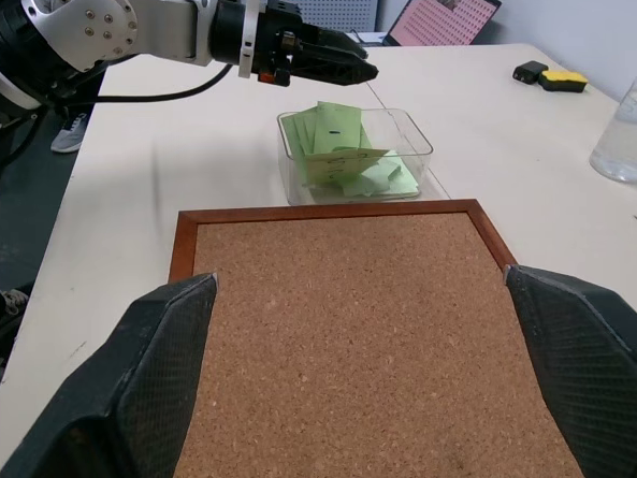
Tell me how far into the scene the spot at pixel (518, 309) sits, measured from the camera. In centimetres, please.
about 9.7 cm
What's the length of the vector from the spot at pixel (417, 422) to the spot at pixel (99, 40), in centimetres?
about 33.5 cm
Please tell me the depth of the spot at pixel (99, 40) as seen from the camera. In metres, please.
about 0.300 m
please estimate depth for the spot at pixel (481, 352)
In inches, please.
about 11.6 in
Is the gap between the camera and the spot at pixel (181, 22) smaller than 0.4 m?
yes
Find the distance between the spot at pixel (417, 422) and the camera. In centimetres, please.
about 25.4 cm
